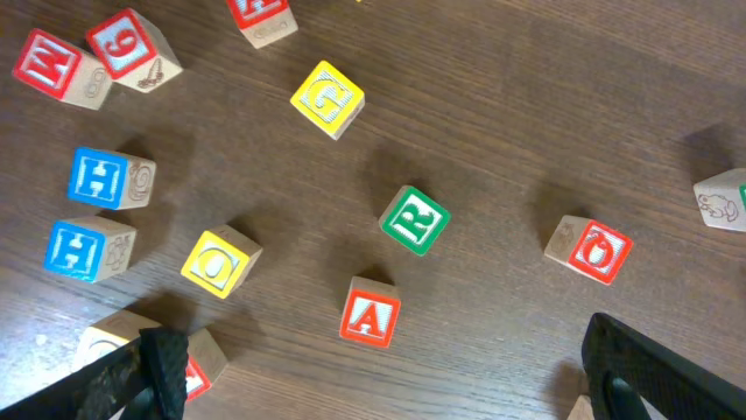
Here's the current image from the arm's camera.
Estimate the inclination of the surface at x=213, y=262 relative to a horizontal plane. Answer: 0°
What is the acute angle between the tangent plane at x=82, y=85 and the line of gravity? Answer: 4°
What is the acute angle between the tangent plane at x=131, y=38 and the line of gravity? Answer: 89°
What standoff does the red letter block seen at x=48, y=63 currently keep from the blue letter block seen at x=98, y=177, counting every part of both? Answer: 2.7 cm
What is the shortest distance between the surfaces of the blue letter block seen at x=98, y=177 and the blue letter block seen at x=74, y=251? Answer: 1.4 cm
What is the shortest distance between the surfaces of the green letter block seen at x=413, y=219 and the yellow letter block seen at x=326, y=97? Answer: 4.5 cm
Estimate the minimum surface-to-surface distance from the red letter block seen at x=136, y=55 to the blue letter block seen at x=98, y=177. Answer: 3.9 cm
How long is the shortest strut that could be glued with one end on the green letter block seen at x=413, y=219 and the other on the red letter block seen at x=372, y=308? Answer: 2.6 cm
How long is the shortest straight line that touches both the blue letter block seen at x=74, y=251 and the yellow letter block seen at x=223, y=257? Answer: 4.6 cm
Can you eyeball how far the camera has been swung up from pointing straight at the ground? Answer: 4°
